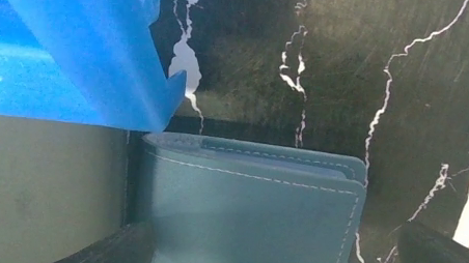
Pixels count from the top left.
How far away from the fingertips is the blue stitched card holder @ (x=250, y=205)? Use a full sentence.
The distance separating the blue stitched card holder from the fingertips is 1.2 centimetres.
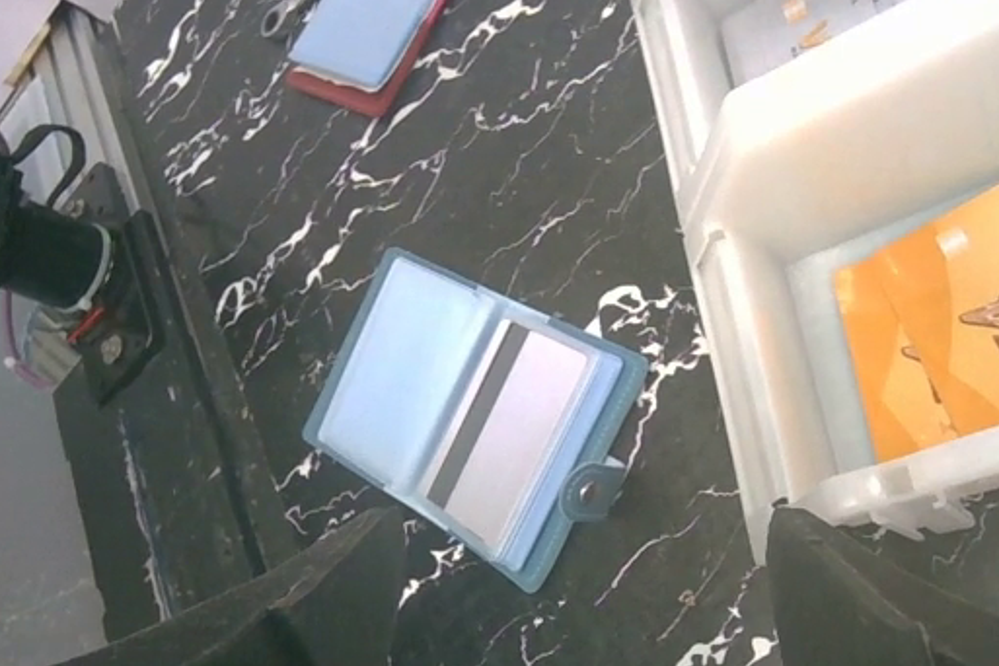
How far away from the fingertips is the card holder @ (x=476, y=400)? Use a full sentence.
The distance separating the card holder @ (x=476, y=400) from the fingertips is 22.4 centimetres.
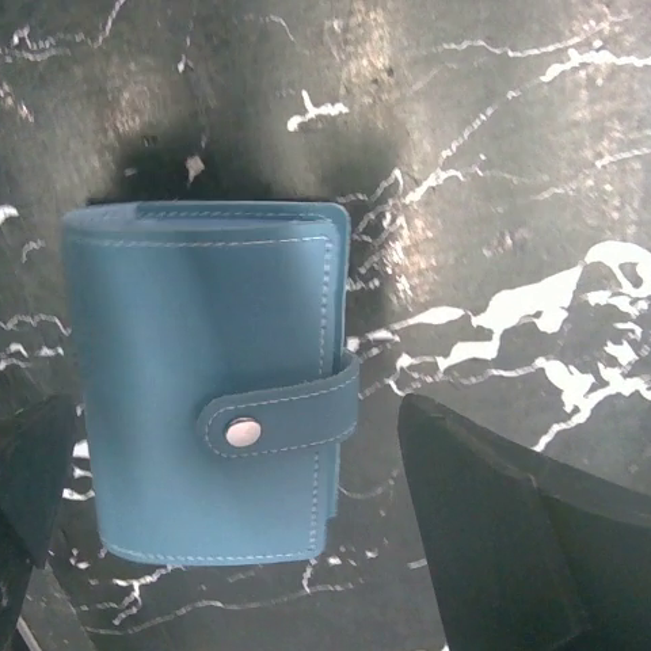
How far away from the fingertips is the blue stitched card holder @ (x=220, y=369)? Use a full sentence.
The distance separating the blue stitched card holder from the fingertips is 1.0 centimetres.
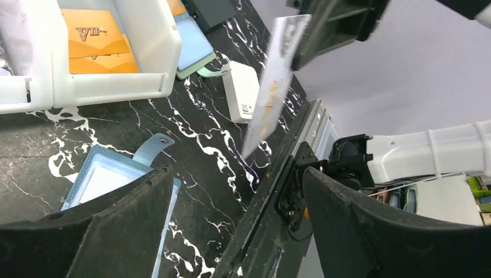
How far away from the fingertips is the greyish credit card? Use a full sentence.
The distance separating the greyish credit card from the fingertips is 10.2 centimetres.
